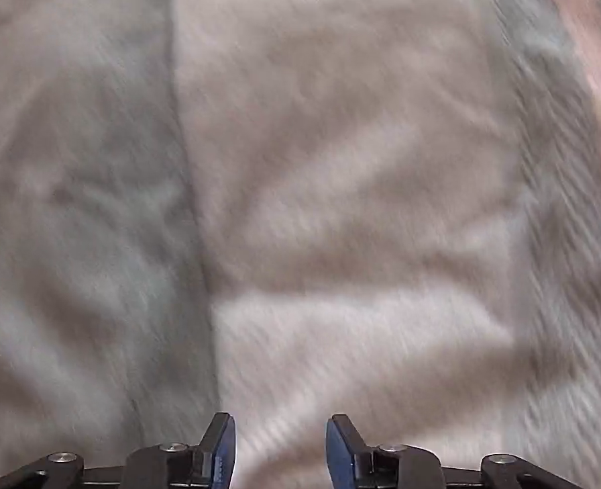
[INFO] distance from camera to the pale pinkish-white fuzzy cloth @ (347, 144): 220 mm
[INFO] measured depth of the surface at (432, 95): 214 mm
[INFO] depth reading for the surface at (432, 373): 188 mm
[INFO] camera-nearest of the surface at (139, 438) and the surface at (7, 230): the surface at (139, 438)
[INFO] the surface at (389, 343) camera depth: 194 mm
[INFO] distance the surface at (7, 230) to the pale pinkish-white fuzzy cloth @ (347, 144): 209 mm
